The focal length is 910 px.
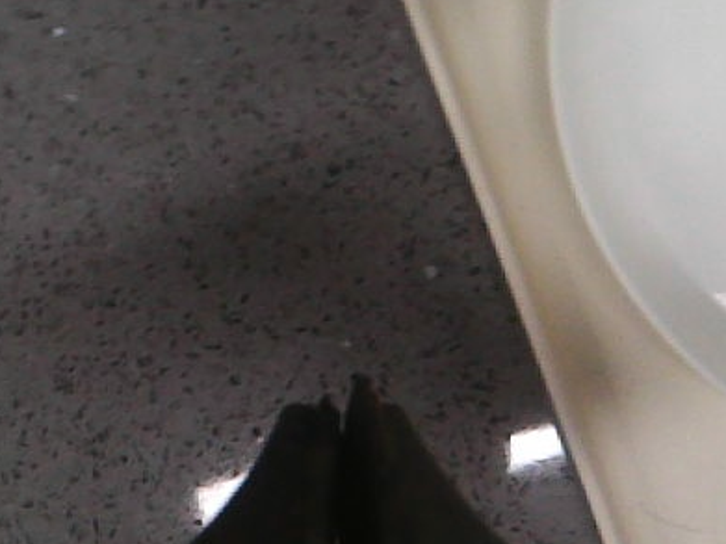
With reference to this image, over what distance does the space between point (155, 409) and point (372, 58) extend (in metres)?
0.097

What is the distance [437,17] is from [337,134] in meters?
0.034

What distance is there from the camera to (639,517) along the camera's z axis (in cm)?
20.4

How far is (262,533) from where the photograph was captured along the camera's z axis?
8.5cm

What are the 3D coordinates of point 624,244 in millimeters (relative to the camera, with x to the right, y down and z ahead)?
(55, -6, 193)

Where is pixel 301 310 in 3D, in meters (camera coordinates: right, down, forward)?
(-0.014, 0.009, 0.212)

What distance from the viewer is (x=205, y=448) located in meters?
0.214

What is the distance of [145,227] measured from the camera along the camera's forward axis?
8.45 inches

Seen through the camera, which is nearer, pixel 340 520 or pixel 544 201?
pixel 340 520

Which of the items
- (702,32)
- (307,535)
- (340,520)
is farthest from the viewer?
(702,32)

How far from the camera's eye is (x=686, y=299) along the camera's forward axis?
201 mm

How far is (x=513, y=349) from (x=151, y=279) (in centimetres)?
8.6

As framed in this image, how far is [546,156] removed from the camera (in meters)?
0.205

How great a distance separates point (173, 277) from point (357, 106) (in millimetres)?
59

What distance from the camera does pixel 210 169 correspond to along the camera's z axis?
0.213 metres

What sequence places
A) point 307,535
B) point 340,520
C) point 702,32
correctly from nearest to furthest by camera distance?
1. point 307,535
2. point 340,520
3. point 702,32

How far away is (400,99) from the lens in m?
0.209

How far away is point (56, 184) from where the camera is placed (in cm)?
21.6

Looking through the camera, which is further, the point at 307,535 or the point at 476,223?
the point at 476,223

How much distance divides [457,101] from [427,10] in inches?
0.85

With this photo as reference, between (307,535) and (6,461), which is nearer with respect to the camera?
(307,535)

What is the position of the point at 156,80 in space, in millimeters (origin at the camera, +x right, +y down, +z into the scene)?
(-49, -45, 214)

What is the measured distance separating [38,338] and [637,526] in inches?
5.69
